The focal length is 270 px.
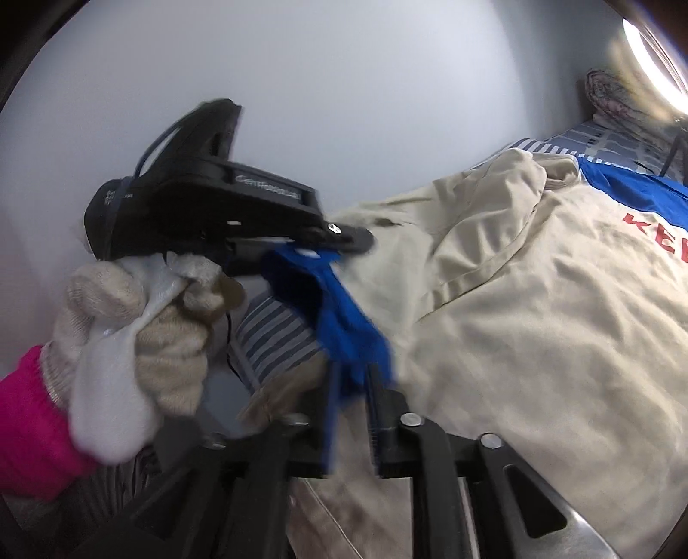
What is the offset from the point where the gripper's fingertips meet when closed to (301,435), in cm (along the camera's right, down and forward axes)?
(-1.4, 0.4, -5.8)

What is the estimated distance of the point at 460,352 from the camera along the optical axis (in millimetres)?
170

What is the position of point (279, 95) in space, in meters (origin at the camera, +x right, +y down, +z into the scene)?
(-0.089, -0.275, 0.273)

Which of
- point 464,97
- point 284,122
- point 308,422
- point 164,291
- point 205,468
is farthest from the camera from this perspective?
point 464,97

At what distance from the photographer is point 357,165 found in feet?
1.246

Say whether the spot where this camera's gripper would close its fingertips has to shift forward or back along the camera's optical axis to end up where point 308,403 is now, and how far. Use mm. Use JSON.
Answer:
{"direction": "back", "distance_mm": 43}

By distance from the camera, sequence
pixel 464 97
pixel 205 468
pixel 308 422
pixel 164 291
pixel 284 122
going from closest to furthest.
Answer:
pixel 205 468
pixel 308 422
pixel 164 291
pixel 284 122
pixel 464 97

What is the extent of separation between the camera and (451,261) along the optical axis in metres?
0.189

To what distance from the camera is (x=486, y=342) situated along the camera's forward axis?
169 millimetres

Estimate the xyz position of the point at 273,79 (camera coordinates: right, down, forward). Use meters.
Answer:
(-0.096, -0.295, 0.257)

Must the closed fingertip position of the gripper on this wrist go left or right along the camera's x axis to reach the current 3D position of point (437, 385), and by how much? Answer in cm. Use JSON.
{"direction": "right", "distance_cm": 6.0}

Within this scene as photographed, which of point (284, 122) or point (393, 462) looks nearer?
point (393, 462)

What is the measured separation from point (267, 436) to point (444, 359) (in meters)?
0.136

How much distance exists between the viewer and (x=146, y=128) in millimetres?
212

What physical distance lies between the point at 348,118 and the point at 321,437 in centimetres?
40.7

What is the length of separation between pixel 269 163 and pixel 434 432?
1.186 ft

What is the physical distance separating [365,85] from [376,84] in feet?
0.067

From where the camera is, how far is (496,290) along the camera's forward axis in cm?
17.7

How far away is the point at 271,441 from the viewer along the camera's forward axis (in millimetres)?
65

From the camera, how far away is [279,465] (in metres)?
0.056

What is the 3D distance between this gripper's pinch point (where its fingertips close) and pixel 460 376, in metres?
0.084

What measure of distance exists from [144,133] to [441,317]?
394mm

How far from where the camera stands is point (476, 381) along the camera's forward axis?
158 mm

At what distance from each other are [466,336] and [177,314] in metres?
0.189

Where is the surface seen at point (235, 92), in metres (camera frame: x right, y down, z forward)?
(-0.142, -0.268, 0.245)

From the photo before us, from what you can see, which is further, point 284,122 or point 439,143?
point 439,143

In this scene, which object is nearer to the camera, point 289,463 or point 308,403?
point 289,463
